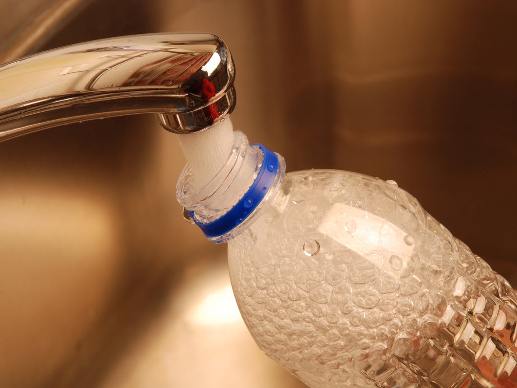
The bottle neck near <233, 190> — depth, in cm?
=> Close to 21.6 cm.
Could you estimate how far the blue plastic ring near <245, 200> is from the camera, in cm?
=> About 21.6 cm.
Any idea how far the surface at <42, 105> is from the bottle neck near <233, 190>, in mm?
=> About 56 mm.
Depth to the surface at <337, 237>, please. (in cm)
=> Roughly 23.5 cm from the viewpoint.
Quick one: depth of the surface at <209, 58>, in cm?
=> I'd estimate 18.8 cm.
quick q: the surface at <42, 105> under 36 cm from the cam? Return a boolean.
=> true
